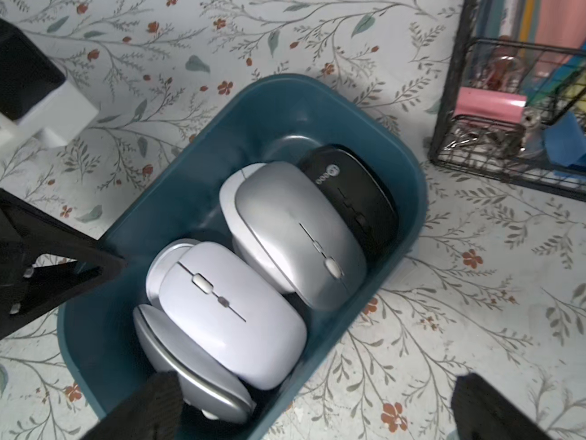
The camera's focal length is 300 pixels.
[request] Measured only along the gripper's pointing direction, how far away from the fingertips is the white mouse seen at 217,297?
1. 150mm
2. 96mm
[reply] 2.
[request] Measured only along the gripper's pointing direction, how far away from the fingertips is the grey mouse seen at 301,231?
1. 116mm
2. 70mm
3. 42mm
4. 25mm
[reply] 1.
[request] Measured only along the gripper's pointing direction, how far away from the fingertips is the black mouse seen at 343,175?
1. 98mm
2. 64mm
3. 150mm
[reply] 3.
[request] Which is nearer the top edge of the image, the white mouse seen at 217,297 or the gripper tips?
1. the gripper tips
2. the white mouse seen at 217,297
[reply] 2.
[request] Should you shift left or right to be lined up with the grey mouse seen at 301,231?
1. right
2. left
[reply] 2.
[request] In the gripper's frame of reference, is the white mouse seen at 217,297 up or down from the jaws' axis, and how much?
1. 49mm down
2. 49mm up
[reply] 1.
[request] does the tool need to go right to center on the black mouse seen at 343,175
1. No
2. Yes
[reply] 2.
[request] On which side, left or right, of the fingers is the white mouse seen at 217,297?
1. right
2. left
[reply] 2.
